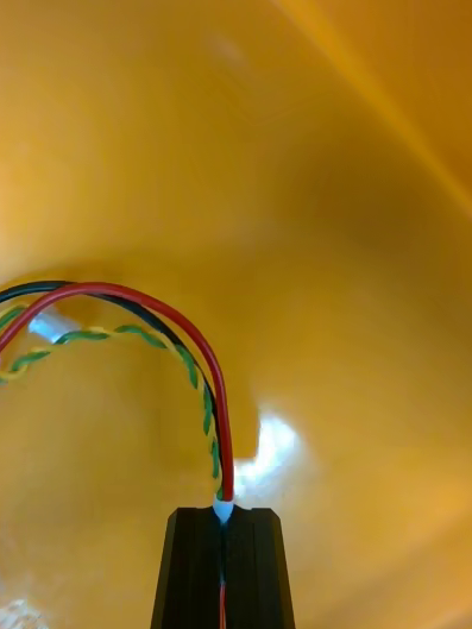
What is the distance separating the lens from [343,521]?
0.130 metres

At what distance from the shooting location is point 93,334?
0.097 meters

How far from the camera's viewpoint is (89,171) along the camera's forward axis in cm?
8.1

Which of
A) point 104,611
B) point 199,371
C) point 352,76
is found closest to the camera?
point 352,76

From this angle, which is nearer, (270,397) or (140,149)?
(140,149)

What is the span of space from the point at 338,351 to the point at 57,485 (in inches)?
2.97

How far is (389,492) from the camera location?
12.6 cm

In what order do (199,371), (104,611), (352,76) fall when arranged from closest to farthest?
(352,76), (199,371), (104,611)

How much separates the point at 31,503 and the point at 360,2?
12.9 centimetres

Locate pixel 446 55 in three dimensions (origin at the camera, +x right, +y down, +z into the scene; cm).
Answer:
(3.6, -4.4, 7.7)

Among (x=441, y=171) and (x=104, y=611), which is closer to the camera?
(x=441, y=171)

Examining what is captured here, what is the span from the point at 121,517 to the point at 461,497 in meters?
0.091

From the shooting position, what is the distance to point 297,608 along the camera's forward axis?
0.483 feet

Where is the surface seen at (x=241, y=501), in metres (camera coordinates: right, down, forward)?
(0.001, 0.048, 0.122)

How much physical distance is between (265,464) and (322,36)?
0.093 m

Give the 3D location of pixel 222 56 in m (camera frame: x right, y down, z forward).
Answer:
(-0.002, -0.042, 0.074)

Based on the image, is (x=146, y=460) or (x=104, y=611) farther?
(x=104, y=611)

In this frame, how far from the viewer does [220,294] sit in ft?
0.310

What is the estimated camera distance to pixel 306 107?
0.260ft

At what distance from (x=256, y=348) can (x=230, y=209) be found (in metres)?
0.031

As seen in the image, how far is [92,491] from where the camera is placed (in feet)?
0.385

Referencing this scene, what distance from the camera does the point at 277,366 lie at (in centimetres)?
10.4
